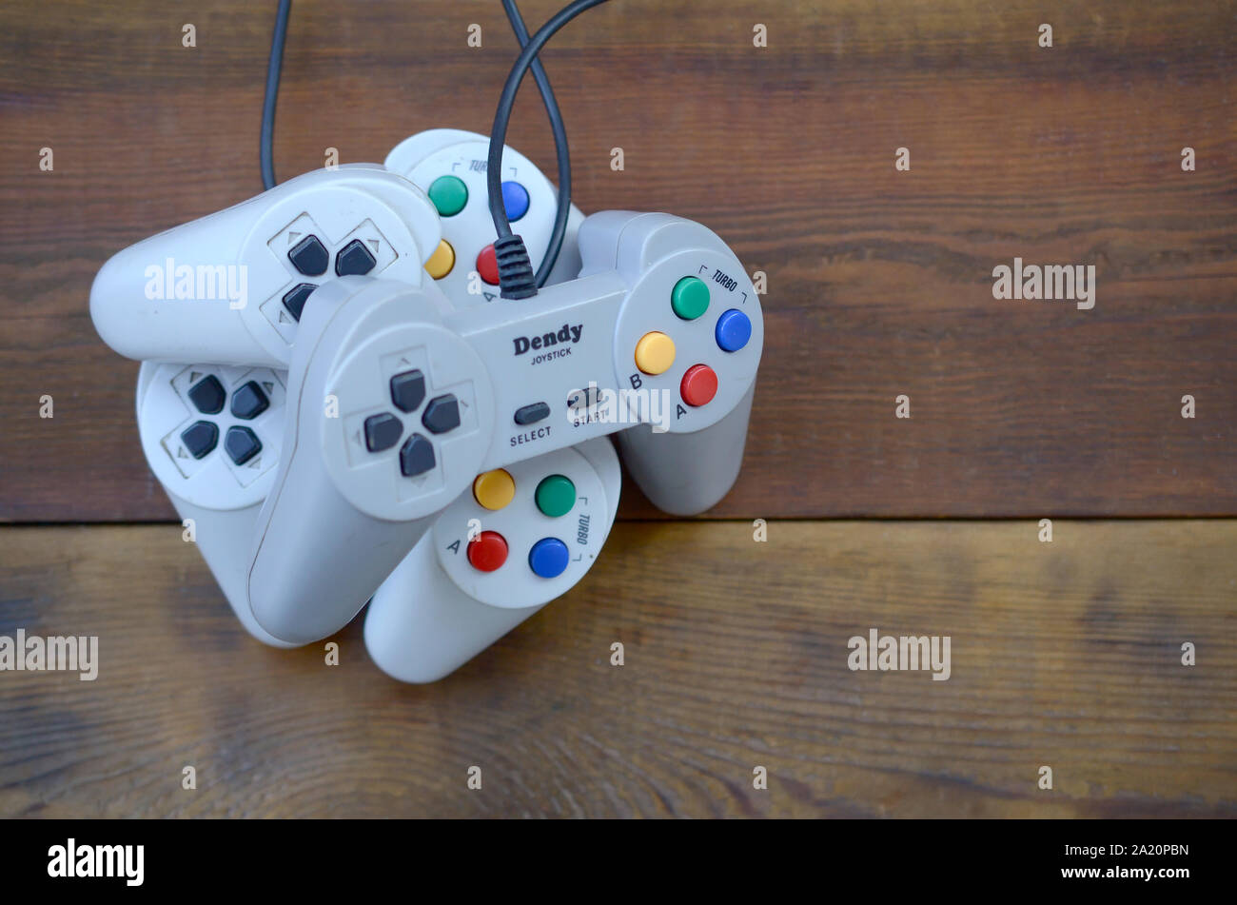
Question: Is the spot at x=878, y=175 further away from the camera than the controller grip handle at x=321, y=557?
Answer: yes

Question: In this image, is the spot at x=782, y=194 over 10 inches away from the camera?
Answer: yes

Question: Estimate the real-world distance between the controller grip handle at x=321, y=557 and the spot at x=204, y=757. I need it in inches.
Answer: 6.2 inches

